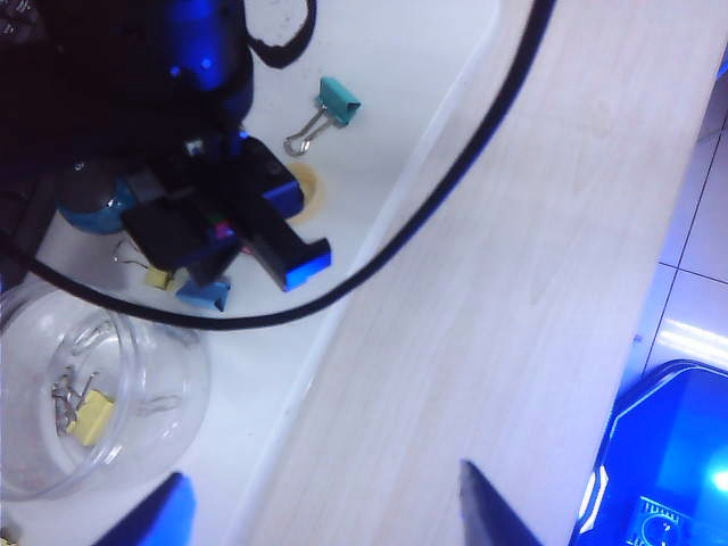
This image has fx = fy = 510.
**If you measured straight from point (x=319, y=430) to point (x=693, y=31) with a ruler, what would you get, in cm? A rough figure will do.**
35

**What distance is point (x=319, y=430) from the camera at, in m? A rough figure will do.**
0.32

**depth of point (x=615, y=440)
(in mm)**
914

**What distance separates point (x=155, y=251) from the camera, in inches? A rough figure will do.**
7

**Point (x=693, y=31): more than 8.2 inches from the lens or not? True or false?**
true

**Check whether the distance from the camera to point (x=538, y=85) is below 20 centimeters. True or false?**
false

